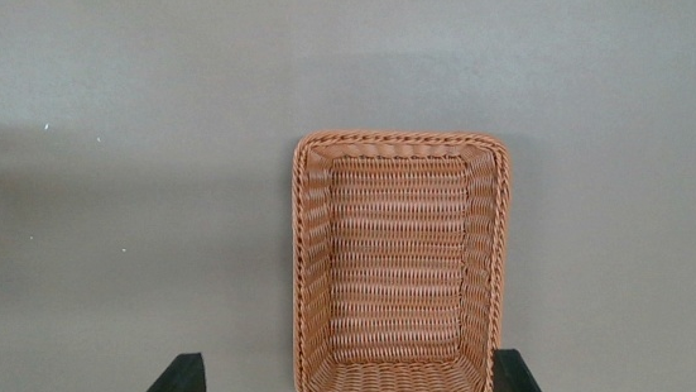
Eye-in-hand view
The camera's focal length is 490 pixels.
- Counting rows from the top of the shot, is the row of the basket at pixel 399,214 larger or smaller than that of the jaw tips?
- The row number is smaller for the basket at pixel 399,214.
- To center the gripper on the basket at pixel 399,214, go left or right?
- Looks like right.
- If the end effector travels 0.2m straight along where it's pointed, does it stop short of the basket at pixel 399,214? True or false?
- true
